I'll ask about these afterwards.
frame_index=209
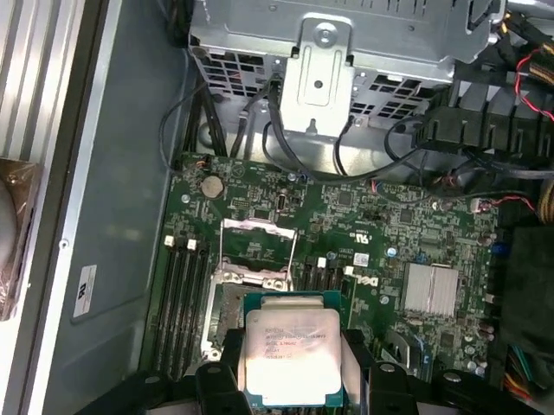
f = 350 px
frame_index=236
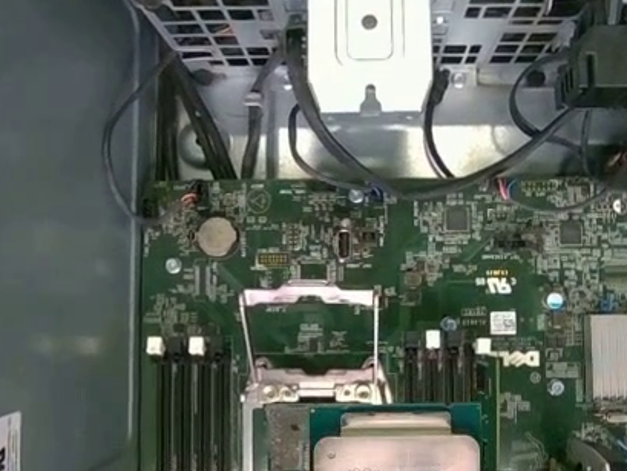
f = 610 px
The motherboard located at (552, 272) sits 30.1 centimetres from the camera.
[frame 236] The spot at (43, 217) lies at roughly 23.2 centimetres from the camera.
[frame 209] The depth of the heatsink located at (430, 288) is 30.3 centimetres.
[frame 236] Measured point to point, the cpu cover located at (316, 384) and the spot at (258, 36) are 17.0 centimetres apart.
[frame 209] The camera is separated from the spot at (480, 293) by 31.0 centimetres.
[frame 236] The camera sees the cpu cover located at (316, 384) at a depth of 29.8 centimetres.
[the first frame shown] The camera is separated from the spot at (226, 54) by 25.4 centimetres.
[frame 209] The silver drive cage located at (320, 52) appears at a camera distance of 24.3 centimetres.
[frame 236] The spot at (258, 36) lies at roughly 29.7 centimetres from the camera.
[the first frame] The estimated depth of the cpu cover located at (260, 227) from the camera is 31.7 centimetres.
